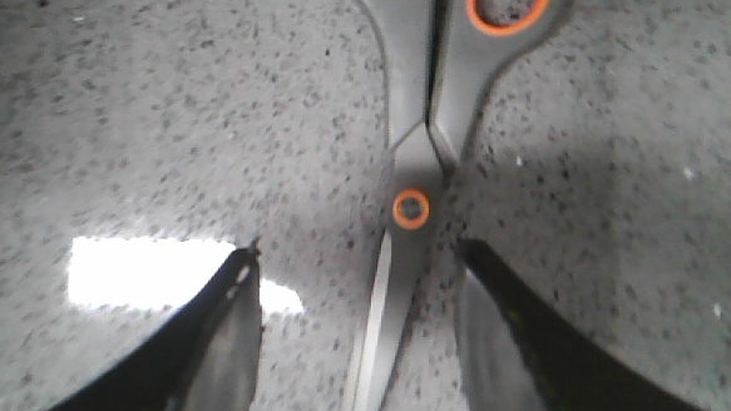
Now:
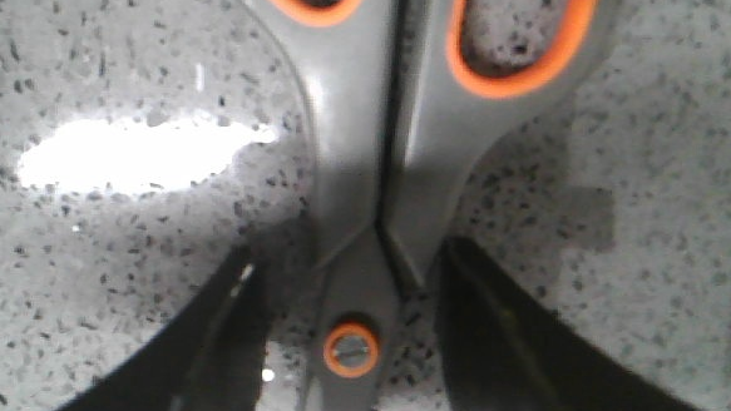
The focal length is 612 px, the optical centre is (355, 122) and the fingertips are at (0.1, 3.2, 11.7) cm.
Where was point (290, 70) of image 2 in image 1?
[371, 28]
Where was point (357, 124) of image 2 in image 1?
[413, 56]
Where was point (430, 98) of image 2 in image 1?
[457, 37]
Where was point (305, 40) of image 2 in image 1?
[381, 4]
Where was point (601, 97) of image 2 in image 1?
[568, 45]
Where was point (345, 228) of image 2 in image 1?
[407, 122]
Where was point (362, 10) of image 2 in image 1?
out of view
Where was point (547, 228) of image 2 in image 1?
[541, 134]
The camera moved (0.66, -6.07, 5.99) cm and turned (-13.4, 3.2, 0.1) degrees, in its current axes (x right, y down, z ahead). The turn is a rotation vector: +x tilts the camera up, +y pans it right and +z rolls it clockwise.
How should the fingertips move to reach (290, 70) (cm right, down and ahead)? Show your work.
Same point in image 1: (371, 28)
Lens distortion: small
Corrected for the turn = (371, 28) rotated by (13.4, -3.2, -0.1) degrees = (336, -127)
Parallax in y = -127 - 70 = -197 px
Pixels from centre = -127 - 122 = -249 px
Depth = (focal length · move down - pixels from centre · move ahead) / parallax = (612 · (-6.07) - (-249) · 5.99) / (-197) = (-3714.84 - (-1491.51)) / (-197) = -2223.33 / (-197) = 11.3 cm
Right of the camera = (x - centre x) · depth / focal length = (290 - 355) · 11.3 / 612 = -1.2 cm
Down from the camera = (y - centre y) · depth / focal length = (70 - 122) · 11.3 / 612 = -1.0 cm
Offset = (right, down, depth) - fingertips = (-1.2, -1.0, 11.3) - (0.1, 3.2, 11.7) = (-1.3, -4.2, -0.4) cm
Would closing now pinch that exact spot? no
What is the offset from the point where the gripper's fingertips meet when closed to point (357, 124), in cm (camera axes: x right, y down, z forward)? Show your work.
Same point in image 1: (413, 56)
Lens distortion: small
Corrected for the turn = (413, 56) rotated by (13.4, -3.2, -0.1) degrees = (380, -95)
Parallax in y = -95 - 124 = -219 px
Pixels from centre = -95 - 122 = -217 px
Depth = (focal length · move down - pixels from centre · move ahead) / parallax = (612 · (-6.07) - (-217) · 5.99) / (-219) = (-3714.84 - (-1299.83)) / (-219) = -2415.01 / (-219) = 11.0 cm
Right of the camera = (x - centre x) · depth / focal length = (357 - 355) · 11.0 / 612 = 0.0 cm
Down from the camera = (y - centre y) · depth / focal length = (124 - 122) · 11.0 / 612 = 0.0 cm
Offset = (right, down, depth) - fingertips = (0.0, 0.0, 11.0) - (0.1, 3.2, 11.7) = (-0.1, -3.2, -0.7) cm
Would closing now pinch that exact spot? no
